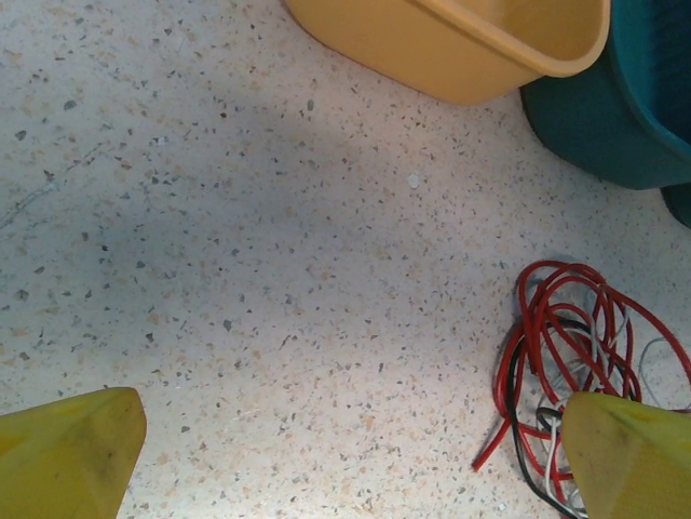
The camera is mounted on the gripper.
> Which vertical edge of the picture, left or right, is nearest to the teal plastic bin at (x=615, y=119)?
Right
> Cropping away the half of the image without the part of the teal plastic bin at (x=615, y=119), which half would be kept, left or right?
Right
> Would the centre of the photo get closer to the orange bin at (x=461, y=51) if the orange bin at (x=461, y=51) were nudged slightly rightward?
No
